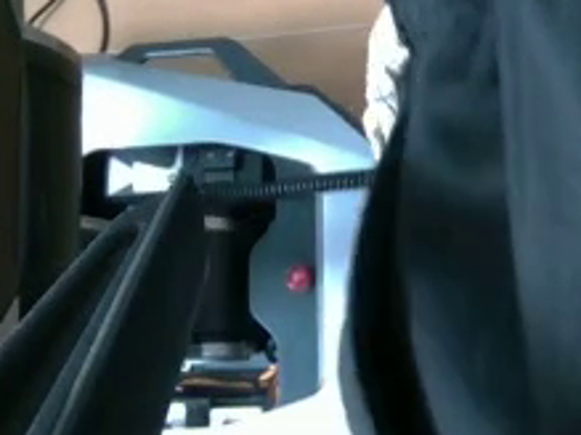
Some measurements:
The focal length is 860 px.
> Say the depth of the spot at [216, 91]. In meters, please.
approximately 1.078 meters
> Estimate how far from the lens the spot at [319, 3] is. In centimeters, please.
approximately 129.4 centimeters
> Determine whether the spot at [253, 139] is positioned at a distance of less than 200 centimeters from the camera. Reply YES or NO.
YES
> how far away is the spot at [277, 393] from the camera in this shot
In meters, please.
approximately 1.007 meters
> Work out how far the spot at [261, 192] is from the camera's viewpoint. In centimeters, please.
approximately 106.1 centimeters
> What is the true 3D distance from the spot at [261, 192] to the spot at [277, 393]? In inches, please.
approximately 9.5 inches
